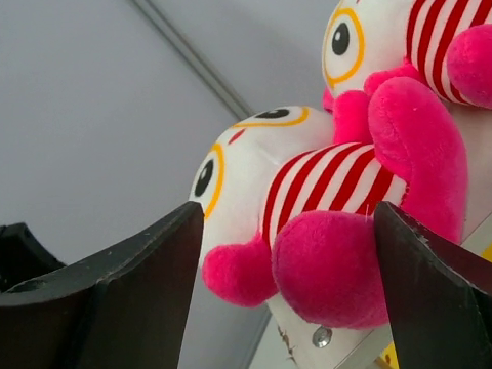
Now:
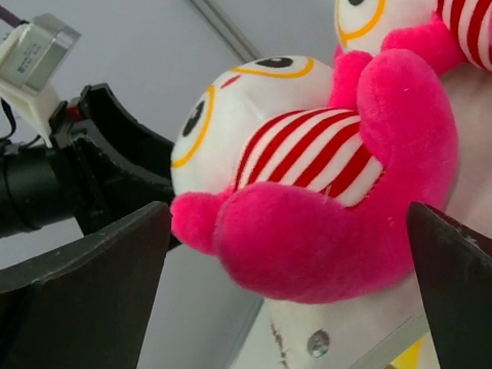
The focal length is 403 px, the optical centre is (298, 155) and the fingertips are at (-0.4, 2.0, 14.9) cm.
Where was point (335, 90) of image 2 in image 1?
[338, 128]
